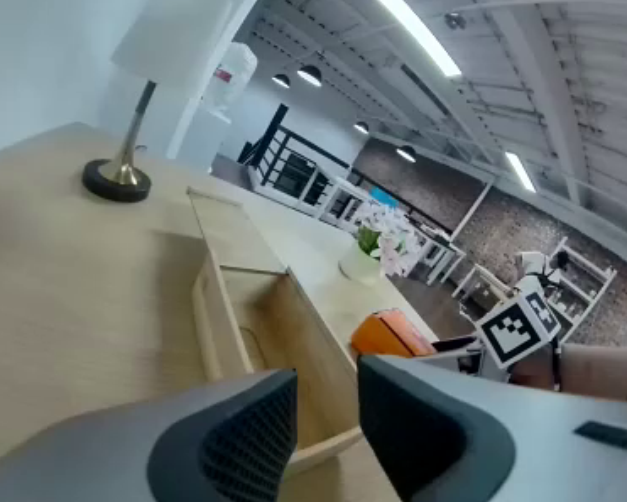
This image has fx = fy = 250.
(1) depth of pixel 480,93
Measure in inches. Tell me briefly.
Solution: The distance from the camera to pixel 480,93 is 99.2 in.
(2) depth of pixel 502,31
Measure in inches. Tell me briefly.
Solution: The distance from the camera to pixel 502,31 is 47.2 in.
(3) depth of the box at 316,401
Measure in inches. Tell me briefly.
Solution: The distance from the camera to the box at 316,401 is 10.4 in.
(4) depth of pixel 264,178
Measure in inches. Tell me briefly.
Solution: The distance from the camera to pixel 264,178 is 123.9 in.
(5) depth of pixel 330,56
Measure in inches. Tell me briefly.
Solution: The distance from the camera to pixel 330,56 is 145.6 in.
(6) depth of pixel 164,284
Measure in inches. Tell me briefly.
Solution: The distance from the camera to pixel 164,284 is 11.9 in.
